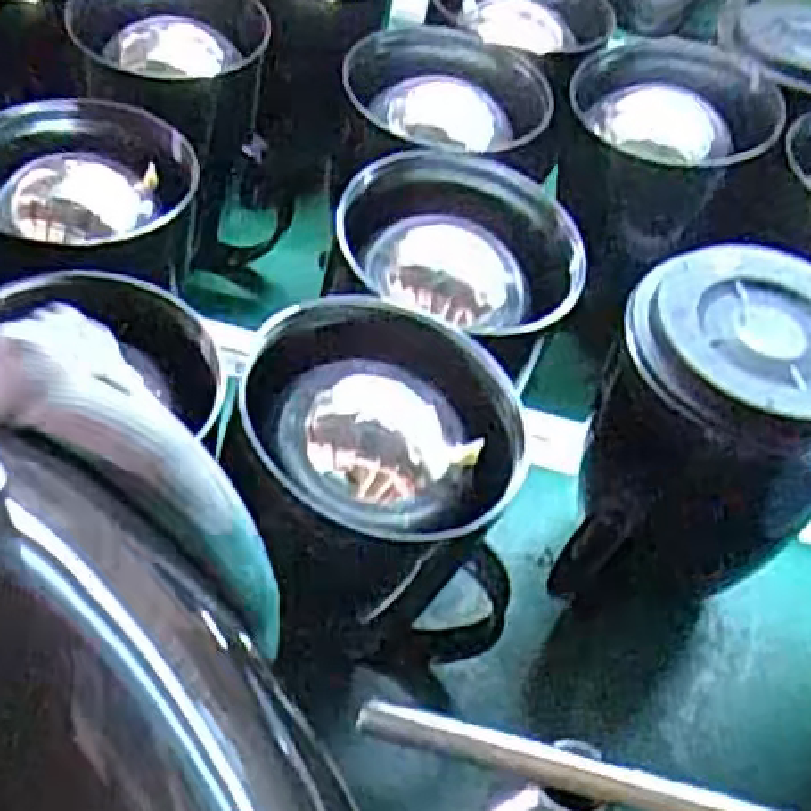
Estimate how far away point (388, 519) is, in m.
0.483
